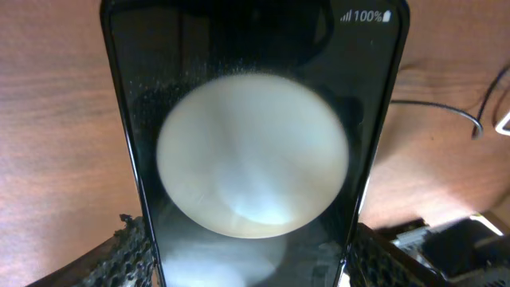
Q1. Report the horizontal and vertical correction that brings the gripper in line with the small black rectangular phone seen at (324, 43). (Unit: millimeters)
A1. Jog 18 mm to the right and 66 mm up.

Q2. What distance separates the small black rectangular phone seen at (324, 43) from the camera in millimeters?
A2. About 65 mm from the camera.

